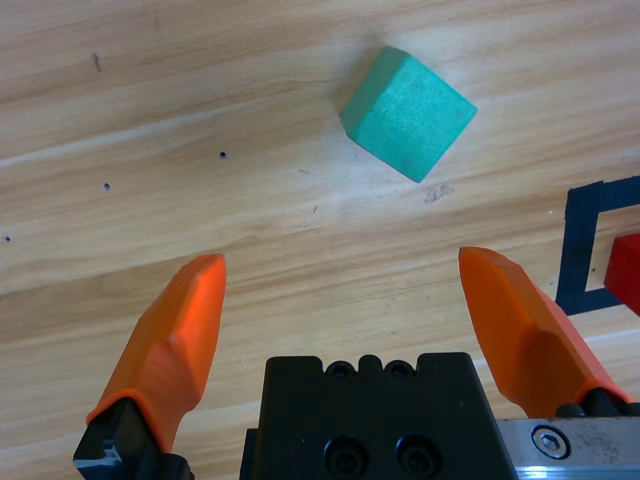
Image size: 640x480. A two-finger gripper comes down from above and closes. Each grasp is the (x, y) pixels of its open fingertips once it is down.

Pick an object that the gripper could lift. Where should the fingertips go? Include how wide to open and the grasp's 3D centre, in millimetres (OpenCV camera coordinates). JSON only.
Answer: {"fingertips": [[326, 138], [455, 55]], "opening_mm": 70, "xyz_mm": [33, -69, 188]}

